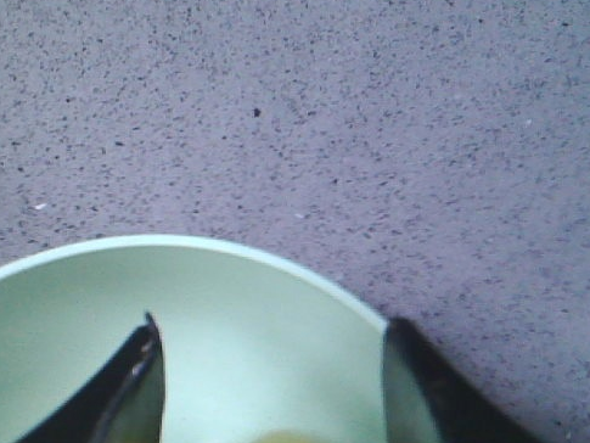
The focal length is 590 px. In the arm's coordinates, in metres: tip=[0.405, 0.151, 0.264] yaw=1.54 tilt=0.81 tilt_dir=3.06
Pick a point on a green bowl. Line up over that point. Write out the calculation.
Green bowl: at (270, 348)
Going straight down, the gripper lands at: (255, 426)
Error right in the picture ≈ 0.005 m
Error up in the picture ≈ 0.022 m
Picture right, in the arm's axes = (cos(yaw), sin(yaw)) = (cos(1.54), sin(1.54)) = (0.031, 1.000)
Picture up, in the arm's axes = (-sin(yaw), cos(yaw)) = (-1.000, 0.031)
Move = error right × picture right + error up × picture up = 0.005 × (0.031, 1.000) + 0.022 × (-1.000, 0.031) = (-0.022, 0.006) m
Goal = tip + move = (0.405, 0.151) + (-0.022, 0.006) = (0.383, 0.157) m
Length of the move = √((-0.022)² + 0.006²) = 0.023 m
Lined up before the move (within 0.02 m)? 0.023 ≥ 0.02, so no
